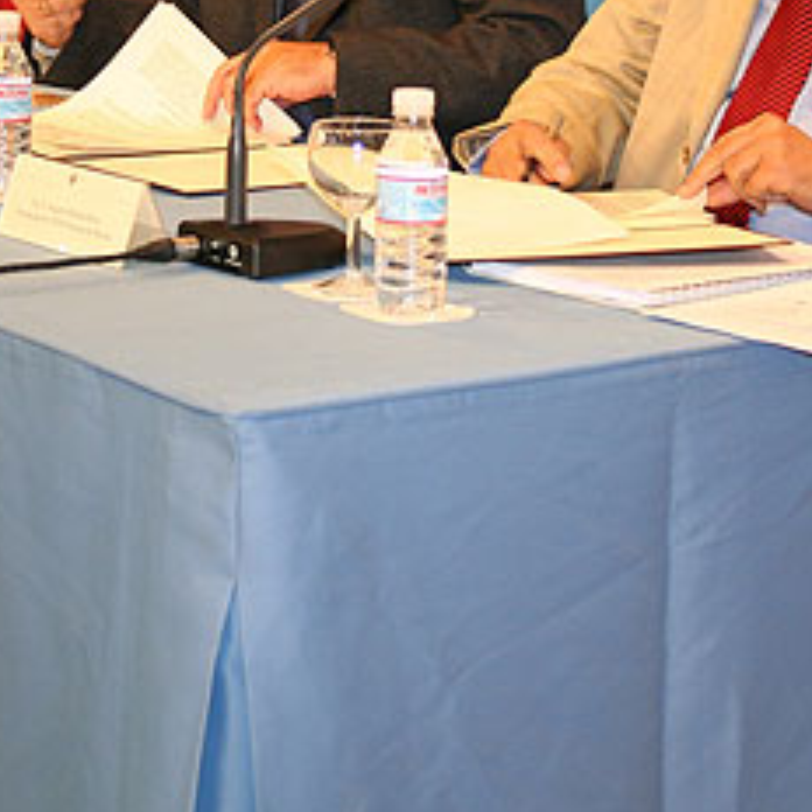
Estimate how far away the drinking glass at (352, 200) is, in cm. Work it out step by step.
Edge pixels: (359, 116), (334, 297)
Real size ≈ 14.4 cm
Size in pixels = √((359 - 334)² + (297 - 116)²) = 183 px
Focal length ≈ 2180 px
Depth = focal length × real size / size in pixels = 2180 × 14.4 / 183 = 171.5 cm
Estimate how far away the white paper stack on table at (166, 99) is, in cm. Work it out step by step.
Edge pixels: (31, 131), (297, 131)
Real size ≈ 30.4 cm
Size in pixels = 297 - 31 = 266 px
Depth = focal length × real size / size in pixels = 2180 × 30.4 / 266 = 249.1 cm
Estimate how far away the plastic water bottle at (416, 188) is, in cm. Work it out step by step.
Edge pixels: (413, 87), (407, 317)
Real size ≈ 17.2 cm
Size in pixels = √((413 - 407)² + (317 - 87)²) = 230 px
Depth = focal length × real size / size in pixels = 2180 × 17.2 / 230 = 163.0 cm
